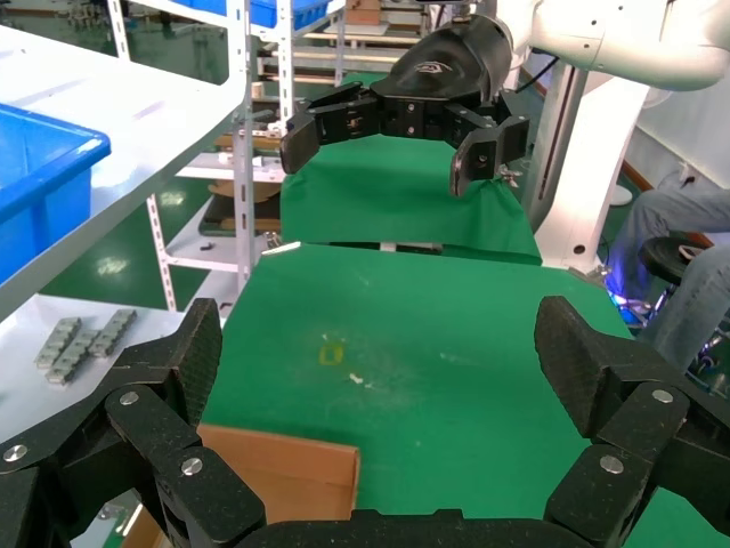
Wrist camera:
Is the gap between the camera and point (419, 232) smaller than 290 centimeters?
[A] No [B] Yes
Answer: B
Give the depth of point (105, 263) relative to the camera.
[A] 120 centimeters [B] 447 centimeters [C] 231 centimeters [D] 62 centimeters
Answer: C
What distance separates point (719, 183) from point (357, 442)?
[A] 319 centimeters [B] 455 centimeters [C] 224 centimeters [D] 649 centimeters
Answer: A
